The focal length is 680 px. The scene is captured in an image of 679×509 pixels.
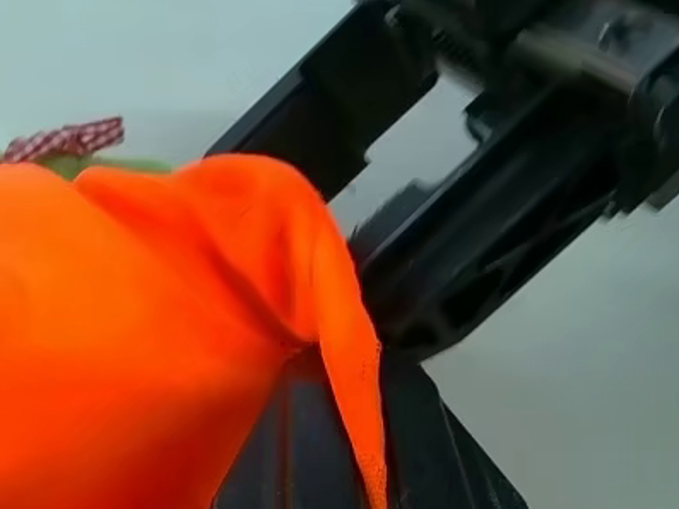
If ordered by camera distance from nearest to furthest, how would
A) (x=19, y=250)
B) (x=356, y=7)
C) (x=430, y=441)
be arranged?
(x=430, y=441)
(x=19, y=250)
(x=356, y=7)

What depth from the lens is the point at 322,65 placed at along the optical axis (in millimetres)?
134

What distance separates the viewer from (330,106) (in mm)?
138

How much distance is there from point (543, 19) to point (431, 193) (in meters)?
0.030

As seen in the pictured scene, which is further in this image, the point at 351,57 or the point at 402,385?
the point at 351,57

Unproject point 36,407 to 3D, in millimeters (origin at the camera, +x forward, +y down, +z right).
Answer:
(83, 20, -39)

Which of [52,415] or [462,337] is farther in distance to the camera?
[462,337]

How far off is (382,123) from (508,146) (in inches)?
1.68

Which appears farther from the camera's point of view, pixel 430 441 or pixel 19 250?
pixel 19 250

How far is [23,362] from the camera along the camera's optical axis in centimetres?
8.6

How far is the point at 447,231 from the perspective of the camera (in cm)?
10.2

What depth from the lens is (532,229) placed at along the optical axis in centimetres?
10.2

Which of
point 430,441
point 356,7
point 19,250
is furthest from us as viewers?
point 356,7

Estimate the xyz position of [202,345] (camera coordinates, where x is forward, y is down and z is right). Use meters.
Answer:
(0.091, 0.013, -0.019)

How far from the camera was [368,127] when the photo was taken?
143 mm

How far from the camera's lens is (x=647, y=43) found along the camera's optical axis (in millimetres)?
96

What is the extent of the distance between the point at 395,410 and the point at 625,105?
2.15 inches

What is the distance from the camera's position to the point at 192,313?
0.310 feet

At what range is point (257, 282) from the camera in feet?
0.316

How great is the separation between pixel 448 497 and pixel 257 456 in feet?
0.064

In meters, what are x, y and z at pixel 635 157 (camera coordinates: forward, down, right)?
(0.103, -0.014, 0.043)

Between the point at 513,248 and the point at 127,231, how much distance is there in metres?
0.057

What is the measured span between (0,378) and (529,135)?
8.3 centimetres
